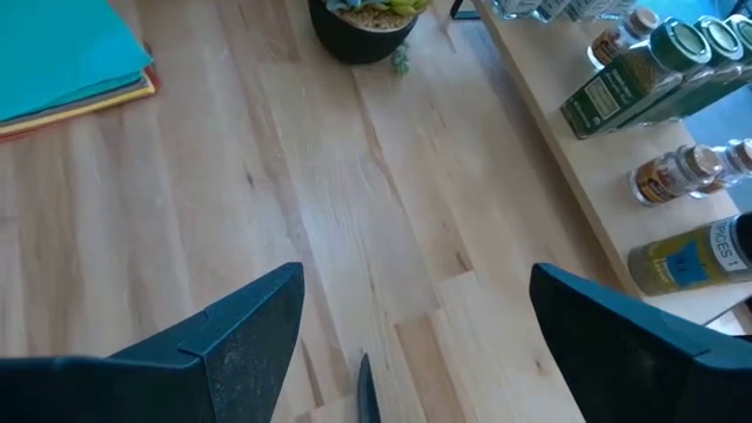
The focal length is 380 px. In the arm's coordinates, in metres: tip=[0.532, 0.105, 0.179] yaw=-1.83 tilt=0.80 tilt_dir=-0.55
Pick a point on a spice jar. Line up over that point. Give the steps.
Spice jar: pixel (685, 169)
Spot straight below the gripper: (324, 335)
Offset right in the picture ≈ 0.288 m
Offset up in the picture ≈ 0.134 m
Picture right, in the arm's axes = (cos(yaw), sin(yaw)) = (cos(-1.83), sin(-1.83)) = (-0.256, -0.967)
Picture up, in the arm's axes = (-sin(yaw), cos(yaw)) = (0.967, -0.256)
Move = offset right × picture right + offset up × picture up = 0.288 × (-0.256, -0.967) + 0.134 × (0.967, -0.256) = (0.056, -0.313) m
New position = tip + move = (0.532, 0.105) + (0.056, -0.313) = (0.588, -0.208) m
Length of the move = √(0.056² + (-0.313)²) = 0.318 m
Lined up before the move (within 0.02 m)? 0.318 ≥ 0.02, so no
